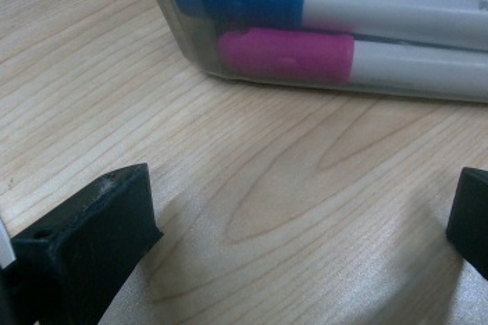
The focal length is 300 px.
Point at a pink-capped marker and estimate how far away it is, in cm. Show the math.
Location: (269, 53)
Opposite edges: (391, 87), (395, 45)
Apparent span = √((395 - 391)² + (87 - 45)²) = 42 px
Real span ≈ 1.4 cm
Distance from the camera = focal length · real span / apparent span = 300 · 1.4 / 42 = 10.0 cm
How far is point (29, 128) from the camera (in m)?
0.113
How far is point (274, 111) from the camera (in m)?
0.118
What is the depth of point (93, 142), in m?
0.111
